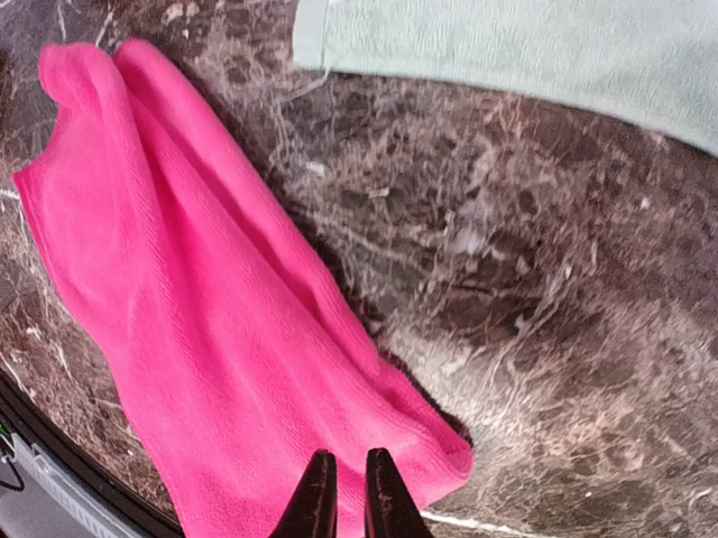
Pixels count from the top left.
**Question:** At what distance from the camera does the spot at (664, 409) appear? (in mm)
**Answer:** 126 millimeters

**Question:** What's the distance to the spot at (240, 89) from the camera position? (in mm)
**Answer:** 164 millimeters

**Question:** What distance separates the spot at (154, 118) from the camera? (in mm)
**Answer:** 163 millimeters

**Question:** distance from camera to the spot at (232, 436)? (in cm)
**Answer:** 16.9 centimeters

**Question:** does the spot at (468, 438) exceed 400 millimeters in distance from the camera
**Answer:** no

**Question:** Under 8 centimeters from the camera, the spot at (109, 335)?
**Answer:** no

